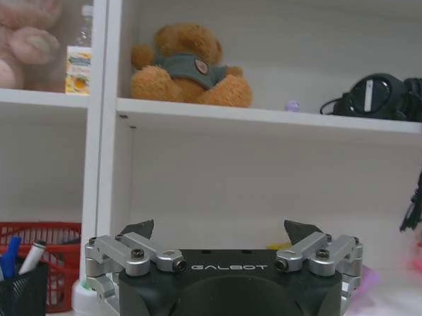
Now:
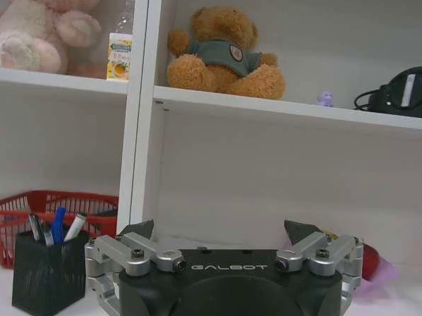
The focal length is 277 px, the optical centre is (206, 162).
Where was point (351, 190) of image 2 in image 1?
[326, 199]
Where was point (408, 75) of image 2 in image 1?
[367, 82]
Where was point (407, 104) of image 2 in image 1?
[369, 109]
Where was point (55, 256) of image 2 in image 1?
[5, 294]
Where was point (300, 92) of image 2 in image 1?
[268, 104]
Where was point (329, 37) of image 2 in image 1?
[290, 51]
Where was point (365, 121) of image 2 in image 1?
[333, 125]
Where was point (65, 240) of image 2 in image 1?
[19, 273]
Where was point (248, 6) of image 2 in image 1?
[211, 24]
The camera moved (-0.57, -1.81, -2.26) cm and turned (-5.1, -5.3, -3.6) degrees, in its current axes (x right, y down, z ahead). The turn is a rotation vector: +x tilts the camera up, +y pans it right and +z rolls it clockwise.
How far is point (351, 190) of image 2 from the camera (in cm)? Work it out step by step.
Match in image 1: (326, 199)
Lens distortion: small
Without the rotation = (326, 199) rotated by (5.1, 5.3, 3.6) degrees = (355, 184)
Parallax in y = 184 − 190 = -6 px, too small to triangulate
Depth by eye ≈ 70.5 cm
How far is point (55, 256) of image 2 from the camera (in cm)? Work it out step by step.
Match in image 1: (5, 294)
Lens distortion: small
Without the rotation = (5, 294) rotated by (5.1, 5.3, 3.6) degrees = (41, 247)
Parallax in x = 41 − 55 = -14 px
Pixels from centre = 41 − 206 = -165 px
Depth = (focal length × move right − pixels from centre × move ahead) ÷ parallax = (277 × (-0.57) − (-165) × (-2.26)) ÷ (-14) = (-157.89 − 372.9) ÷ (-14) = -530.79 ÷ (-14) = 37.9 cm
